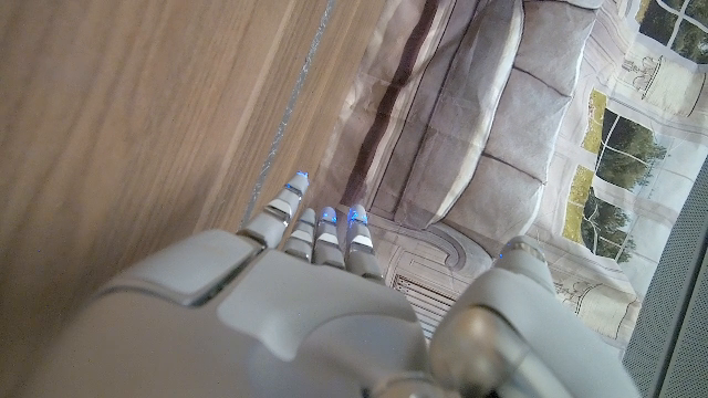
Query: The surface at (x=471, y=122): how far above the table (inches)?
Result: 10.5 inches
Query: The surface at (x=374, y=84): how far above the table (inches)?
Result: 1.8 inches
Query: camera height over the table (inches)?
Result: 5.1 inches
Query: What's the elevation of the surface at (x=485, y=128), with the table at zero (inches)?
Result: 11.6 inches
